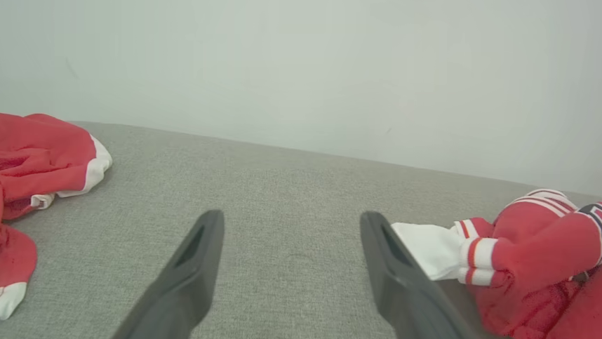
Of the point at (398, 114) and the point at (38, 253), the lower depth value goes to the point at (38, 253).
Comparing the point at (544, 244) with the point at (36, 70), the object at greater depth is the point at (36, 70).
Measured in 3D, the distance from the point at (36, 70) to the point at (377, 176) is 61.6 cm.
